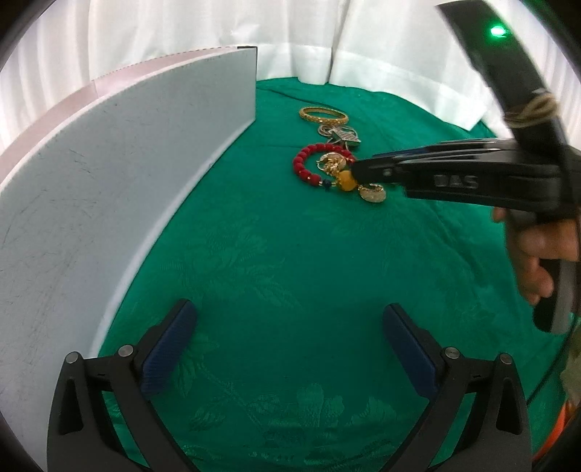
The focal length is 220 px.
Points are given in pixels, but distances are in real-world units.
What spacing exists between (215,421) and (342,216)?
15.2cm

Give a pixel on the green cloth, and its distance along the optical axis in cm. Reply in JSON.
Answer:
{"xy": [291, 253], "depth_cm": 13.9}

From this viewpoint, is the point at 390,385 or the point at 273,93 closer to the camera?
the point at 390,385

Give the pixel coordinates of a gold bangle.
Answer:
(323, 116)

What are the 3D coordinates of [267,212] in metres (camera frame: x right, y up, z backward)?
(-0.015, 0.022, -0.160)

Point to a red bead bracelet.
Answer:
(309,163)

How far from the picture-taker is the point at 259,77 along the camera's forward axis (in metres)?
0.40

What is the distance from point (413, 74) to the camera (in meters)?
0.36

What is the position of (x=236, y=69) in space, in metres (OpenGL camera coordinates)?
(-0.050, 0.166, -0.162)

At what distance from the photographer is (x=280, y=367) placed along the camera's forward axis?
0.323ft

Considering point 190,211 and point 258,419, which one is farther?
point 190,211

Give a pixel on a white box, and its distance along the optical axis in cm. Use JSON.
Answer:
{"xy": [109, 163], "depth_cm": 8.1}

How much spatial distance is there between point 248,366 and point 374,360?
6.5 centimetres

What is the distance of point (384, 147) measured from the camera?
0.24 metres

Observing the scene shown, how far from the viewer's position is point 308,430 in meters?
0.08

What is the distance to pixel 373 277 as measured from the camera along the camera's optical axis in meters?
0.13

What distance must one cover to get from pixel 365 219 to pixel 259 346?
116 millimetres

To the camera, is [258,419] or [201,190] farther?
[201,190]

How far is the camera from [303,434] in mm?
77

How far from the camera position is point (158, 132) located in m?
0.11

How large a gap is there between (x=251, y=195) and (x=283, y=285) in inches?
3.10
